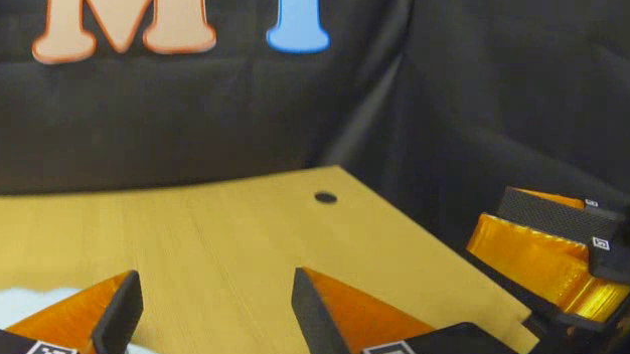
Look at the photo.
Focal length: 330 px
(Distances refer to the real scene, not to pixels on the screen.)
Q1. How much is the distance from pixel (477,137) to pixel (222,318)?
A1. 803 mm

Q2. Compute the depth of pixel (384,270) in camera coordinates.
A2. 543 mm

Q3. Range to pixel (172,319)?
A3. 367 mm

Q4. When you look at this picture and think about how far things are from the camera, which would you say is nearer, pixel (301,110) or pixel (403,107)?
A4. Pixel (301,110)

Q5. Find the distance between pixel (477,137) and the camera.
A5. 833 mm

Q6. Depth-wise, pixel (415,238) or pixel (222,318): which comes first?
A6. Pixel (222,318)

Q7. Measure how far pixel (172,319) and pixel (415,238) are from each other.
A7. 479 mm

